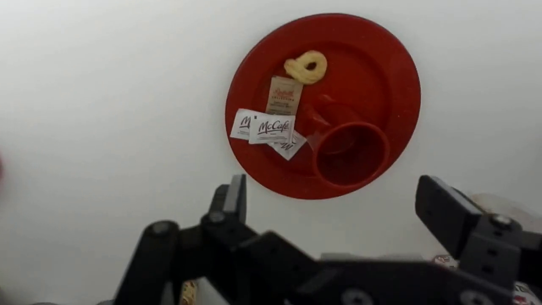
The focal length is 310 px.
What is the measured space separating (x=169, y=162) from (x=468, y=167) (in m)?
0.454

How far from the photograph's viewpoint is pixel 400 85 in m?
0.404

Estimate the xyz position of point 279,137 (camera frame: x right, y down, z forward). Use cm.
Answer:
(1.0, -2.3, 43.1)

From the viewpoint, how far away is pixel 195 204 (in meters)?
0.483

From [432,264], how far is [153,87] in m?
0.384

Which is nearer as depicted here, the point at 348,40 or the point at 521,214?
the point at 348,40

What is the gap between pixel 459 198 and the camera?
0.133 meters

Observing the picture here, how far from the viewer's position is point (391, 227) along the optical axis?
0.527m

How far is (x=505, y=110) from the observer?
0.443m

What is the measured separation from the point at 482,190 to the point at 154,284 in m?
0.563

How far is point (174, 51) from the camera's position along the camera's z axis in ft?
1.254

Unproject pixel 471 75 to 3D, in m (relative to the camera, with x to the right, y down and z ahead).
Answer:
(0.268, -0.105, 0.417)

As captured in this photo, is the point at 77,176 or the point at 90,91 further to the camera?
the point at 77,176

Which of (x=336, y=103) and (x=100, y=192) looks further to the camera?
(x=100, y=192)

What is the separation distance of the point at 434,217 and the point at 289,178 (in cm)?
32.5

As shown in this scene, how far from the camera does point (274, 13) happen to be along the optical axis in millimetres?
370

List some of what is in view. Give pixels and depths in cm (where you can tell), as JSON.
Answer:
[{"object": "ring-shaped biscuit", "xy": [307, 76]}, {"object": "red cup", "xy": [349, 148], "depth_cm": 45.3}, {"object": "white counter", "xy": [127, 105], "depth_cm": 40.8}, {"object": "red plate", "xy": [364, 72], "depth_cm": 40.4}]

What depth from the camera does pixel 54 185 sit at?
0.455 metres
